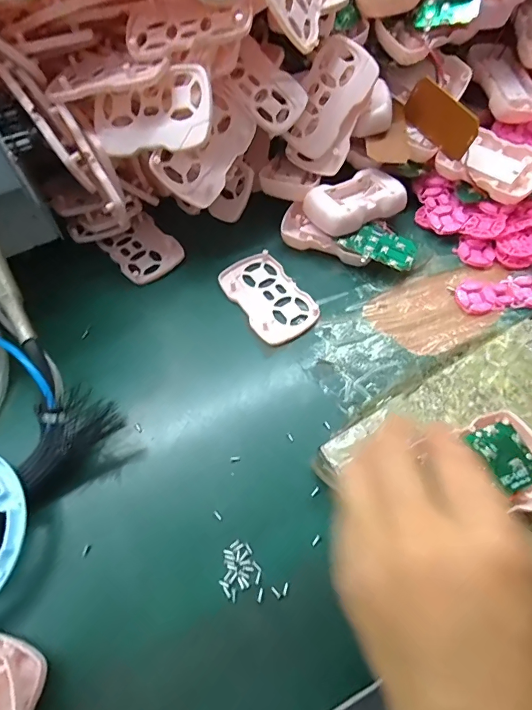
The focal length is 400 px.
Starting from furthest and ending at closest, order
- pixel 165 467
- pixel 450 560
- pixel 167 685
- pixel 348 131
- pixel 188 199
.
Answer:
pixel 348 131 → pixel 188 199 → pixel 165 467 → pixel 167 685 → pixel 450 560

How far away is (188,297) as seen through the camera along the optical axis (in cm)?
34.1

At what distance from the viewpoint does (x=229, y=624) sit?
22.8 cm

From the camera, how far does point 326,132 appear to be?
1.143 feet

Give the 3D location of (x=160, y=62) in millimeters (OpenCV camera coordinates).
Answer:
(-73, -201, 276)

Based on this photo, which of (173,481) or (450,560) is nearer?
(450,560)

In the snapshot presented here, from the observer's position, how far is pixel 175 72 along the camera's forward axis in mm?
275

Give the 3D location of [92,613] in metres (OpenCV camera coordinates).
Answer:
(-0.099, 0.147, 0.229)

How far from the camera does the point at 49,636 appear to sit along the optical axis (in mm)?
225

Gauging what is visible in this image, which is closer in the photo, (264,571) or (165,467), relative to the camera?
(264,571)

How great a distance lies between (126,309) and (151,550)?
18.9 centimetres

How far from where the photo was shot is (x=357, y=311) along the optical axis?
334mm

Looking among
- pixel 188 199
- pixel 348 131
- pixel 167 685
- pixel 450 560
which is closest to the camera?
pixel 450 560

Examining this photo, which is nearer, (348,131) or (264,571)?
(264,571)

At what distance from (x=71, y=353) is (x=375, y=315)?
9.62 inches

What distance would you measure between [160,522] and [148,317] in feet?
0.53

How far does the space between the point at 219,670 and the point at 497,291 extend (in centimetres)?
33.9

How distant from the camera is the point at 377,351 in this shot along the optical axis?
31.5cm

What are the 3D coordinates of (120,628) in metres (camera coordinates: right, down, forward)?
(-0.082, 0.155, 0.227)

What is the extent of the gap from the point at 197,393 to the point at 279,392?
0.06 meters

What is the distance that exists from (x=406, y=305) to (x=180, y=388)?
0.651ft

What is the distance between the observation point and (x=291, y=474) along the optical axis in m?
0.27

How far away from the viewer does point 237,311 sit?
331 millimetres
